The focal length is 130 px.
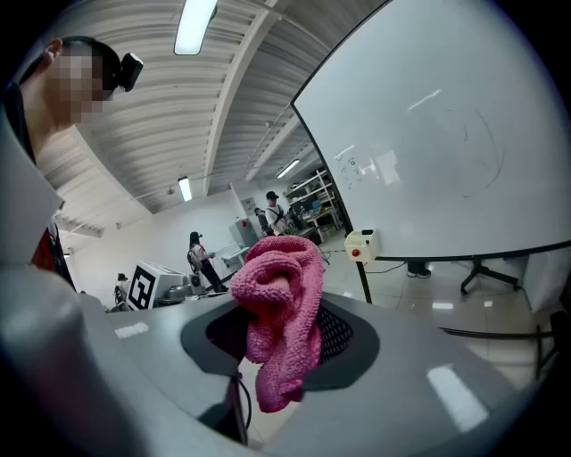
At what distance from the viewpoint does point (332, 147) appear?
0.549 meters

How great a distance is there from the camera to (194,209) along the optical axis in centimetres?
349.3

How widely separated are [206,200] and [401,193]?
170.15 inches

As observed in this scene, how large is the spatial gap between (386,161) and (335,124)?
0.859 feet

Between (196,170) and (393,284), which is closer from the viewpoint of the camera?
(393,284)

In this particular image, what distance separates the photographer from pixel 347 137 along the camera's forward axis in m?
0.479

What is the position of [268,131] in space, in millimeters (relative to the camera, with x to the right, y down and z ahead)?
(-289, -1851, 2367)

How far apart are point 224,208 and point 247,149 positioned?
75.92 inches

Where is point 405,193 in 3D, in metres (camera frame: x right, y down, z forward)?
(0.467, -0.122, 0.406)

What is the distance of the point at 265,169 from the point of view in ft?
13.531

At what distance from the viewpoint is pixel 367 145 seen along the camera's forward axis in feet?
1.442

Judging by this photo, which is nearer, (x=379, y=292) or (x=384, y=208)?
(x=384, y=208)

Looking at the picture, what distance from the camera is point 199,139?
5.748 ft

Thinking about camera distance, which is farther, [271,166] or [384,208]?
[271,166]

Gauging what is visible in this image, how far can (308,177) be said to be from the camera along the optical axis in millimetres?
4731

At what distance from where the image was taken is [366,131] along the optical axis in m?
0.414

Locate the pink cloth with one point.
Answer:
[281, 312]

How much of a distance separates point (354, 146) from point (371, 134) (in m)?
0.085
